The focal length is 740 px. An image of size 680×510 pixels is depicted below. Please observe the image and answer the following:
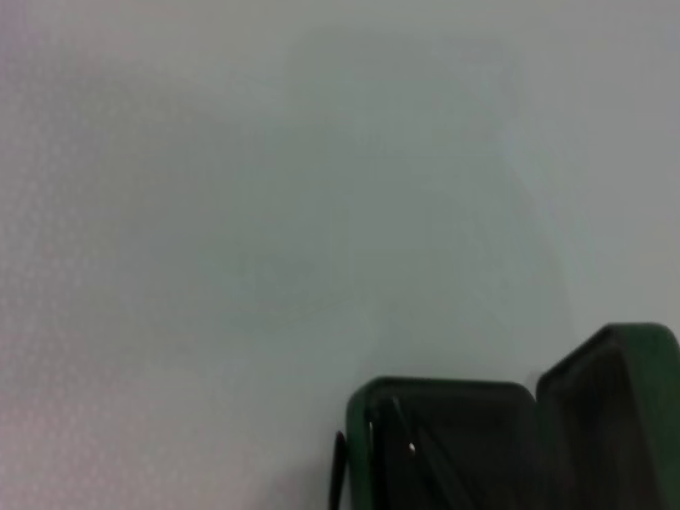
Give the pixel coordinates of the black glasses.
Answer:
(434, 478)

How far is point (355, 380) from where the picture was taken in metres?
0.229

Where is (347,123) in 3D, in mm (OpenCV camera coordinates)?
(3, -48, 270)

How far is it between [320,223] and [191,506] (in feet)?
0.322

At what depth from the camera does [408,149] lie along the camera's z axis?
27.7 cm

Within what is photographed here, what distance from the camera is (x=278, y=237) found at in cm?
23.8

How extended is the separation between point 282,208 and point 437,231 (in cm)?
5.9

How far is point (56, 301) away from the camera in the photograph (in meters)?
0.203

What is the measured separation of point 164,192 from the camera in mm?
229

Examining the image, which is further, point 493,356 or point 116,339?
point 493,356

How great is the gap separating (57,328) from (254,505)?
71mm

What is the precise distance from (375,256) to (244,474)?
0.278 feet

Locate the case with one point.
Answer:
[647,426]

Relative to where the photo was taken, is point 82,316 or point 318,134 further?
point 318,134

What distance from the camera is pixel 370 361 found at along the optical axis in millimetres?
234

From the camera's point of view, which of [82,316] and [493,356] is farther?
[493,356]

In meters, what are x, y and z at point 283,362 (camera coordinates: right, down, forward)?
(-0.017, 0.032, 0.222)

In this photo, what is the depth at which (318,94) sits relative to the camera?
0.885 feet

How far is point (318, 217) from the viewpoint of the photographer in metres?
0.248
